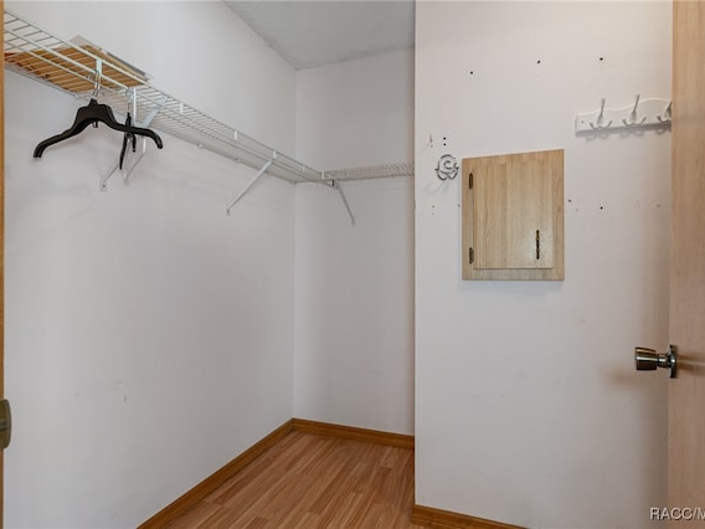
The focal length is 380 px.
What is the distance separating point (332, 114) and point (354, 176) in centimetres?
56

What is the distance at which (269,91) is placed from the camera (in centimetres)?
253

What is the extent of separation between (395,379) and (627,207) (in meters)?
1.66

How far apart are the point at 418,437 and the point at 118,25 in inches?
84.9

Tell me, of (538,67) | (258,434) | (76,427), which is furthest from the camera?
(258,434)

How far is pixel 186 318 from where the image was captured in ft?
6.07

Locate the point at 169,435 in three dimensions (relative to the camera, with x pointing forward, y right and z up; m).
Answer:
(1.76, -0.85, -0.79)

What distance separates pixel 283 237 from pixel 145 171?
1162mm

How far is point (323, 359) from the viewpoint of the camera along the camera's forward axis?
2766 millimetres

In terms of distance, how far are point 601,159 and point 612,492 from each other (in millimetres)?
1311

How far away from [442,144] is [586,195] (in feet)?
2.07

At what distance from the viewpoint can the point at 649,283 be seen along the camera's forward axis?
1.49 meters

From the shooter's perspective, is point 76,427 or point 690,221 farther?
point 76,427

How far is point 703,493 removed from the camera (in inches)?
27.6

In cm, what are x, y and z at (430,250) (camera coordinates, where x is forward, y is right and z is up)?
(179, 36, 7)

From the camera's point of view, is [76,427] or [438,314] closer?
[76,427]

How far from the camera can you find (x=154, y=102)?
1.39 metres

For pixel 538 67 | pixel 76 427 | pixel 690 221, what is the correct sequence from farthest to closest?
pixel 538 67, pixel 76 427, pixel 690 221

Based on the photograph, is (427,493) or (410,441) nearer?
(427,493)

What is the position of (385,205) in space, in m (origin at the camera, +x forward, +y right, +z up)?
(2.62, 0.22, 0.40)

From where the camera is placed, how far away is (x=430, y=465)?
178 cm

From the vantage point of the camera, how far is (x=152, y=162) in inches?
64.9

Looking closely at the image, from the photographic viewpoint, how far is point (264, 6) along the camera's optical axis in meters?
2.13
